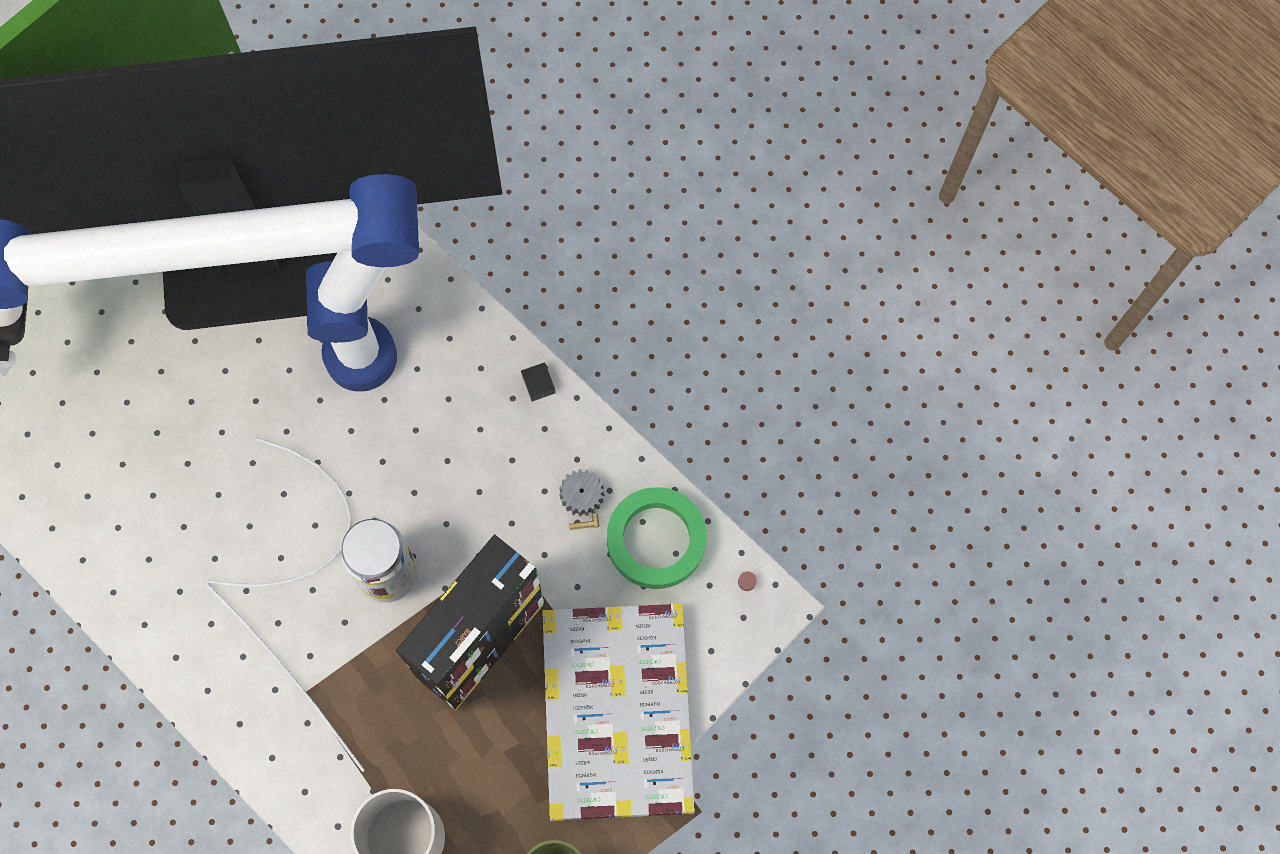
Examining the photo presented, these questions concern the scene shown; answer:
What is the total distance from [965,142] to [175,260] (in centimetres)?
154.0

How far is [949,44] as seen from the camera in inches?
124.85

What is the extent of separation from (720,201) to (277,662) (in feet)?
4.563

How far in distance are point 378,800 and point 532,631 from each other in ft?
0.847

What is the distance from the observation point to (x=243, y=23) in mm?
3170

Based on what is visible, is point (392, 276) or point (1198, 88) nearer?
point (392, 276)

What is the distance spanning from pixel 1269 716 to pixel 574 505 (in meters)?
1.408

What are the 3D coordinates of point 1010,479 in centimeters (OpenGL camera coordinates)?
(61.5, -8.7, -294.5)

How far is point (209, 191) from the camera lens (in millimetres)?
1870

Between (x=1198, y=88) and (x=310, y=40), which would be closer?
(x=1198, y=88)

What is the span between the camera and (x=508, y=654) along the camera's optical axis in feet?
6.525

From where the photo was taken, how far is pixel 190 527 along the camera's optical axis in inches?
79.87

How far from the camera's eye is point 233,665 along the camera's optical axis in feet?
6.511

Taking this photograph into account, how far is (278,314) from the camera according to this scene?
2.092m

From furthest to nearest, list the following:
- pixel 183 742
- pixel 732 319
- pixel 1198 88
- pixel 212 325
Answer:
pixel 732 319 > pixel 183 742 > pixel 1198 88 > pixel 212 325

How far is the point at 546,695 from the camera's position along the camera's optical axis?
6.403 ft

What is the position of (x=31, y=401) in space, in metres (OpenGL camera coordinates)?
(-0.709, 0.030, -2.069)
